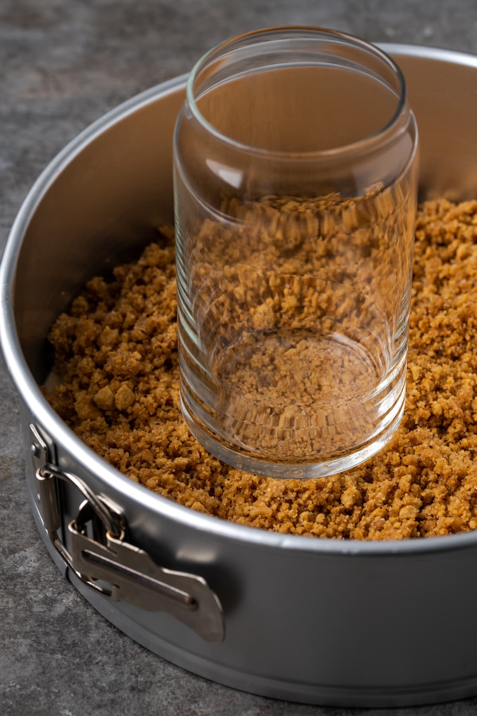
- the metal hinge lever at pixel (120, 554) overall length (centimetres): 7.9
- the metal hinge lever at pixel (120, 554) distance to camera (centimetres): 38.3
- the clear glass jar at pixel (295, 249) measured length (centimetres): 14.4
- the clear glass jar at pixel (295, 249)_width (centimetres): 7.5
